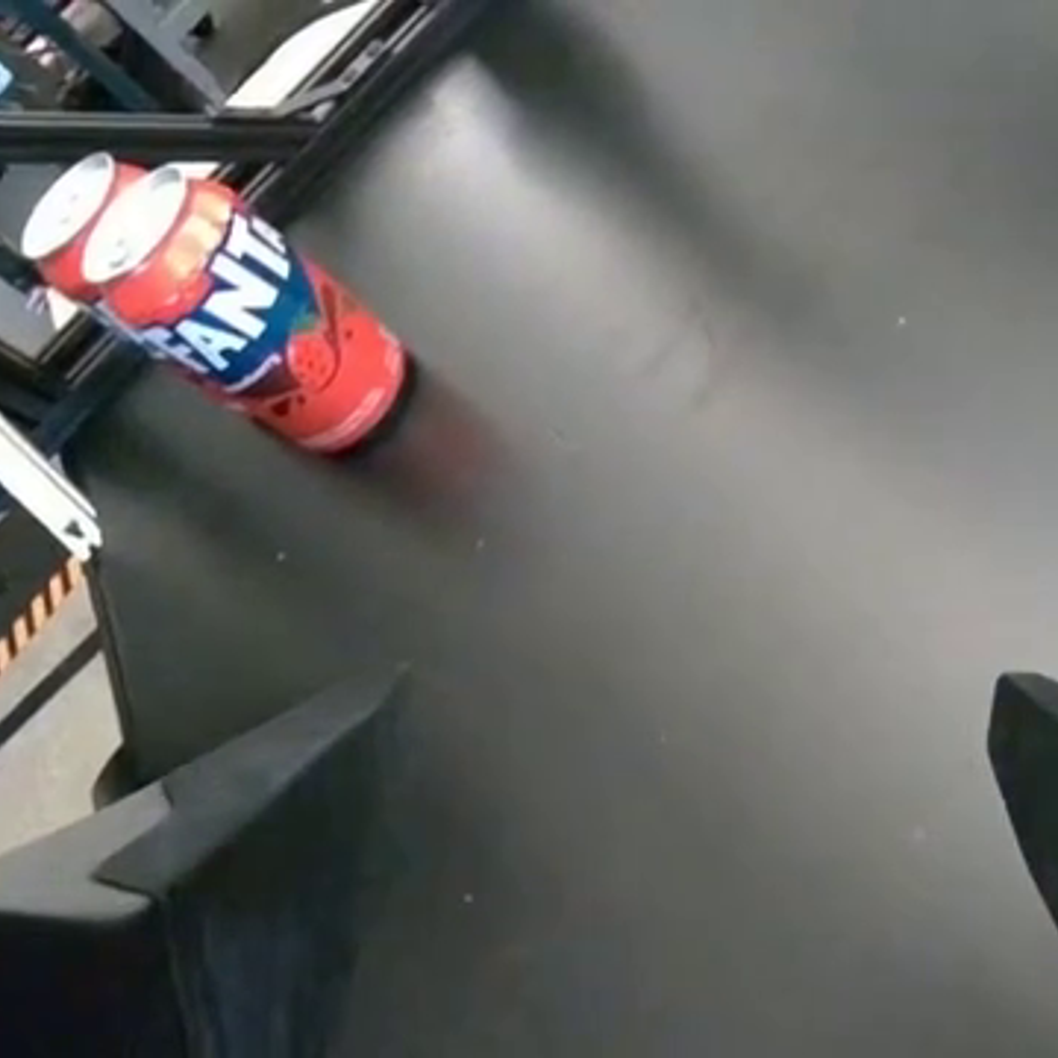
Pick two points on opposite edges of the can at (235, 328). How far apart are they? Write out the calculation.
Actual span ≈ 6.3 cm
Opposite edges: (195, 379), (295, 255)
Span in the image = √((295 - 195)² + (379 - 255)²) = 159 px
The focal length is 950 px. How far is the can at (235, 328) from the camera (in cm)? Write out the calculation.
Depth = focal length × actual span / span in the image = 950 × 6.3 / 159 = 37.6 cm
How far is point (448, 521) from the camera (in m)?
0.383
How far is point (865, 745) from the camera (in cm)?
26.2
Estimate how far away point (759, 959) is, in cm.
25.1
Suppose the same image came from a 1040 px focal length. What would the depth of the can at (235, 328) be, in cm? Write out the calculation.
Depth = focal length × actual span / span in the image = 1040 × 6.3 / 159 = 41.2 cm
